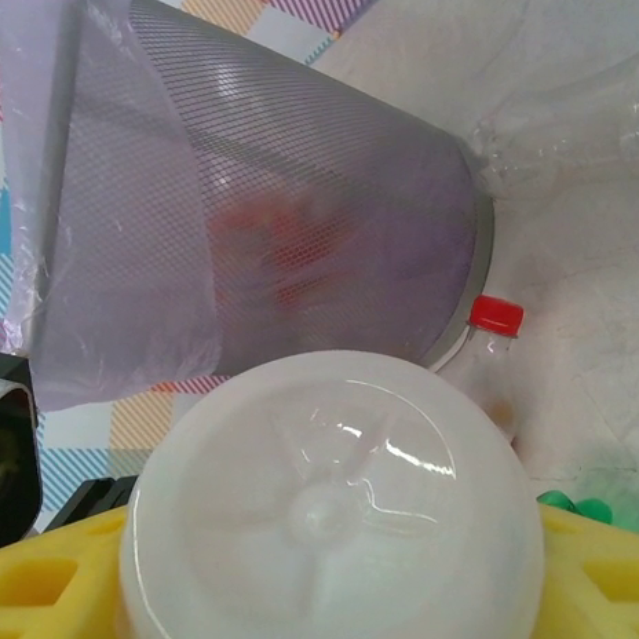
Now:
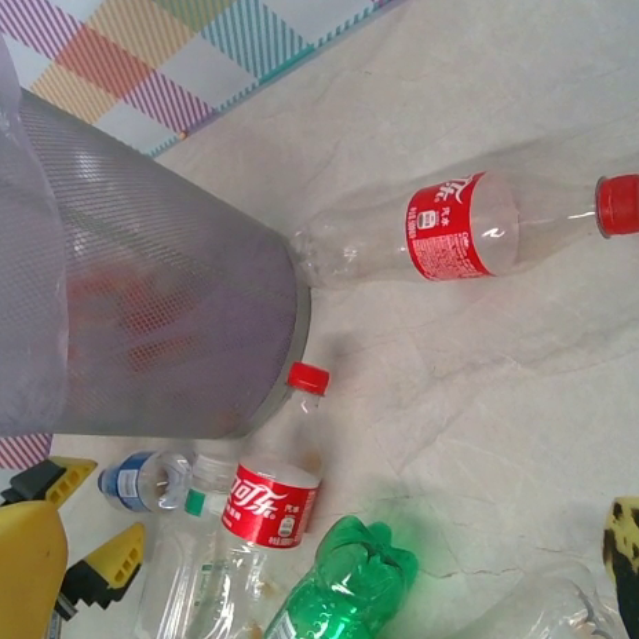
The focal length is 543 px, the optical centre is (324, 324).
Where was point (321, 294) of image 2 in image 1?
[509, 207]
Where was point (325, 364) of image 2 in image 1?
[517, 297]
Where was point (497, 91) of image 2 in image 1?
out of view
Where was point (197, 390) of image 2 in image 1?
[362, 331]
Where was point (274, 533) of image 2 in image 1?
hidden
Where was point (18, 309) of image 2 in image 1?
[157, 254]
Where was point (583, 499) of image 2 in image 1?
out of view
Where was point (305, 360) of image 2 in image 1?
[488, 291]
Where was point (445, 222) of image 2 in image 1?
out of view
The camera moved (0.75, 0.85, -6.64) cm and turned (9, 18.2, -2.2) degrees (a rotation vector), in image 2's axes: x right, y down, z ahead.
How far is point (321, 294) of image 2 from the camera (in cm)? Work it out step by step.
Same point in image 1: (509, 207)
Lens distortion: small
Corrected for the turn = (509, 207) rotated by (-9, -18.2, 2.2) degrees = (330, 302)
Parallax in x = 330 - 321 = 9 px, too small to triangulate
Estimated depth ~ 46.8 cm
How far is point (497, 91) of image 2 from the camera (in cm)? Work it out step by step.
Same point in image 1: out of view, so can't triangulate
Estimated depth ~ 38.9 cm
